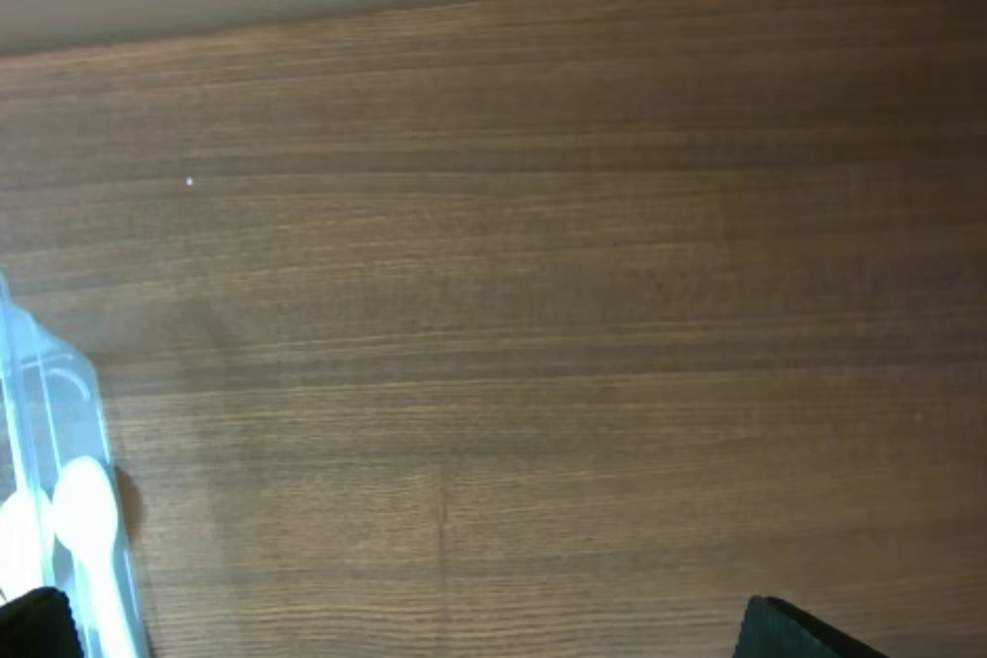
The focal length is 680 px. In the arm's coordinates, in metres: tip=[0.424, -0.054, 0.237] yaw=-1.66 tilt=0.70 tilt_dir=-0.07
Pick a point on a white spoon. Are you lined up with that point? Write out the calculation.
White spoon: at (82, 497)
Where the gripper would land, going straight down: (417, 584)
Offset right in the picture ~ -0.168 m
Offset up in the picture ~ 0.041 m
Picture right, in the arm's axes = (cos(yaw), sin(yaw)) = (cos(-1.66), sin(-1.66)) = (-0.089, -0.996)
Picture up, in the arm's axes = (-sin(yaw), cos(yaw)) = (0.996, -0.089)
Move = offset right * picture right + offset up * picture up = -0.168 * (-0.089, -0.996) + 0.041 * (0.996, -0.089) = (0.056, 0.164) m
Goal = tip + move = (0.424, -0.054) + (0.056, 0.164) = (0.480, 0.110) m
Length of the move = sqrt(0.056**2 + 0.164**2) = 0.173 m
Lined up (within 0.02 m)? 0.173 >= 0.02, so no
